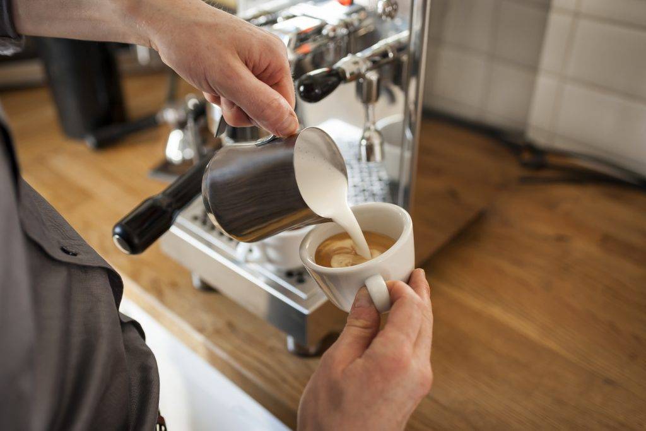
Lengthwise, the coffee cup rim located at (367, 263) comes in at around 9 cm.
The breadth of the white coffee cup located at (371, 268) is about 8 cm.
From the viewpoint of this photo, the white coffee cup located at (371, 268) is 67 cm away.
